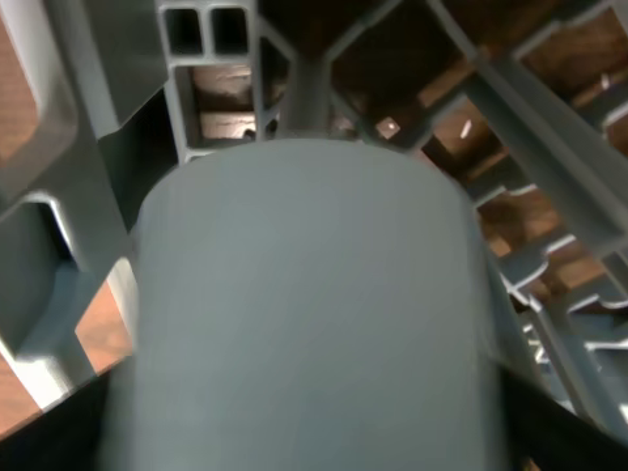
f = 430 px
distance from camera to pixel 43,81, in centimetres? 7.7 centimetres.
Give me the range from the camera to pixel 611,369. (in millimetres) 218 millimetres.
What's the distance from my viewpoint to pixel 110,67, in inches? 3.8 inches.
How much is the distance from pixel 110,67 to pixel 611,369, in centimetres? 25.5 centimetres.
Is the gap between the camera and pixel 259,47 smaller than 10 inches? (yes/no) Yes.
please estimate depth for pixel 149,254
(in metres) 0.076 metres.
